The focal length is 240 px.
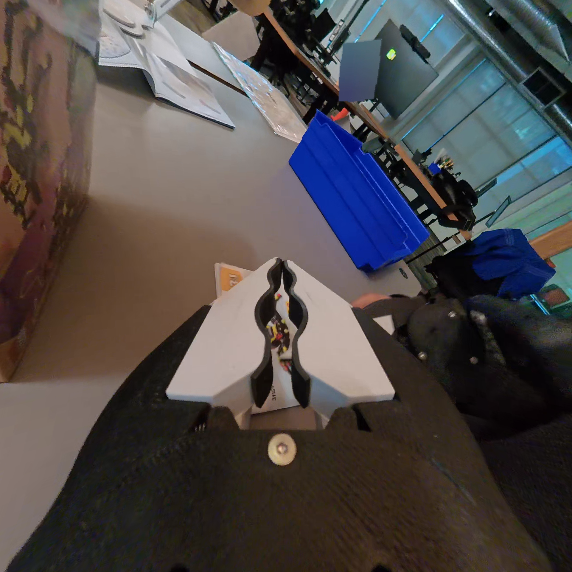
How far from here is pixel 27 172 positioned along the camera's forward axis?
0.244ft

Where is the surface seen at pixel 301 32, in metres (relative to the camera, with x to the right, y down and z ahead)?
(0.125, -2.102, 1.986)

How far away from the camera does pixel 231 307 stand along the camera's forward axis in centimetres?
9.5

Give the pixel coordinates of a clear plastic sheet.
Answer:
(266,93)

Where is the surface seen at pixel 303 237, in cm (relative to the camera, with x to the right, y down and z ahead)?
(2.8, -7.5, 37.3)

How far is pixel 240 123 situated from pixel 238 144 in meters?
0.08

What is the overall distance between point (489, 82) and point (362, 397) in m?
7.20

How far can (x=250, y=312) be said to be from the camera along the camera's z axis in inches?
3.66

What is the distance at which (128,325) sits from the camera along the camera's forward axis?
15.8cm

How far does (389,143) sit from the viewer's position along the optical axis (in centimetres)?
392.7

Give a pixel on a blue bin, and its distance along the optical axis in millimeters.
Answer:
(356,198), 412 millimeters

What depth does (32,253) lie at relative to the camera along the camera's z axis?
0.317 ft

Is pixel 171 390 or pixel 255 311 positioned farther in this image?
pixel 255 311

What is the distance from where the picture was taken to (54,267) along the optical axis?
13.6 centimetres

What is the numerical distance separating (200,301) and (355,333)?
152 mm

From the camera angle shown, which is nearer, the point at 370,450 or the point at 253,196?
the point at 370,450

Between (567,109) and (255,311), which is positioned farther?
(567,109)

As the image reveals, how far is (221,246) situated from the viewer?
250 millimetres

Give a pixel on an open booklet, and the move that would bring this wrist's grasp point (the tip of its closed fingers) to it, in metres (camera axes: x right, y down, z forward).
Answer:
[173, 71], offset (-0.171, -0.312, 0.212)

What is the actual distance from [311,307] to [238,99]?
0.58 m
